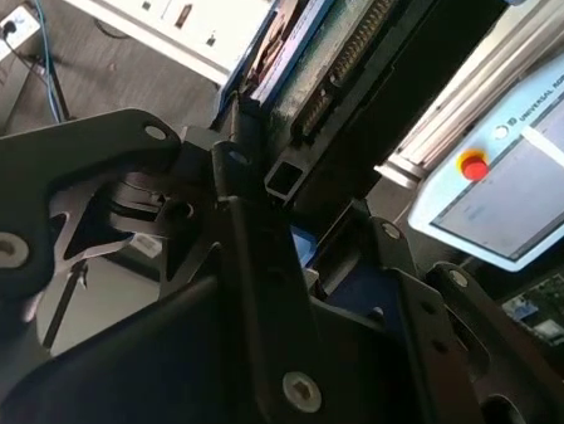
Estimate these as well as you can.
How distant is the disk located at (383, 30) from the spot at pixel (239, 101)? 59 mm or so.
Which object, the disk located at (383, 30) or the spot at pixel (160, 375), has more distance to the camera? The farther one is the disk located at (383, 30).
Tell me how far it is between the spot at pixel (519, 297) and the spot at pixel (552, 135). Somewhere around 1589 mm.
i need the depth for the spot at pixel (363, 293) I'd say 113 mm.
From where the camera stands, is the spot at pixel (552, 135) or the spot at pixel (519, 297) closer? The closer one is the spot at pixel (552, 135).
What distance is the spot at pixel (239, 101) from the camera at? 157 mm.
What distance is there between the spot at pixel (29, 88) and the spot at pixel (160, 375)? Close to 1654 mm.
How far is the spot at pixel (186, 101) from me, looking through this camera? Somewhere near 1532 mm.
